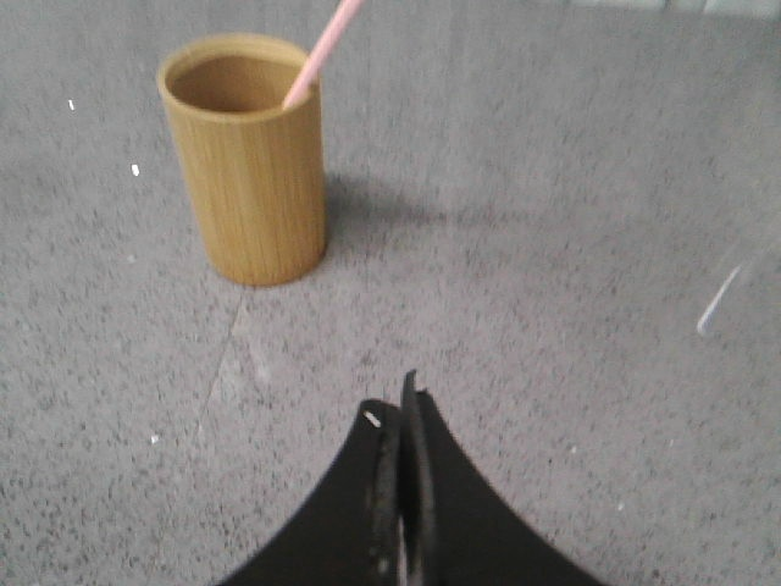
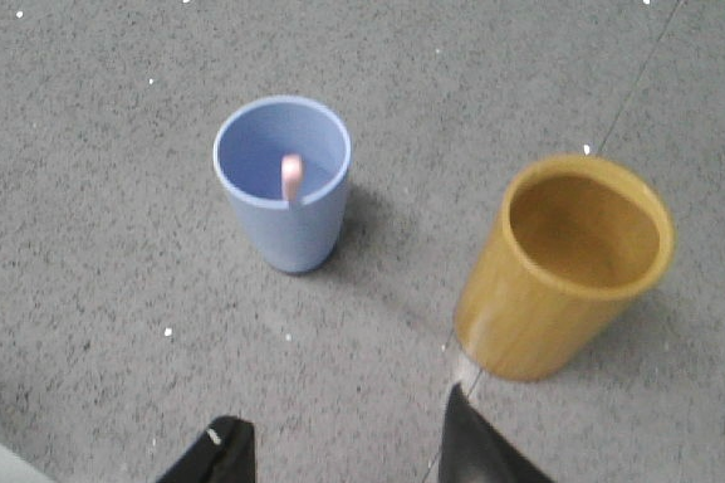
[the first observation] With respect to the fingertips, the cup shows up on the left side of the frame.
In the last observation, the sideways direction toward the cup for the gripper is right.
